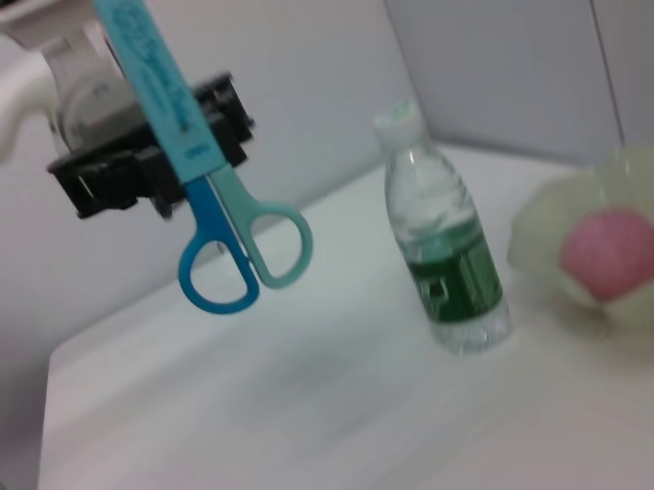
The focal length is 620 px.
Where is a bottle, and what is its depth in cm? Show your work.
Position in the image: (445, 250)
Opposite edges: (393, 112), (484, 349)
Apparent size = √((484 - 393)² + (349 - 112)²) = 254 px
Physical size ≈ 18.2 cm
Distance = focal length · physical size / apparent size = 620 · 18.2 / 254 = 44.4 cm
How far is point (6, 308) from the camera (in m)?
0.792
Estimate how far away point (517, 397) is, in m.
0.396
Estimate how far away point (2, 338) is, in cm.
79.9
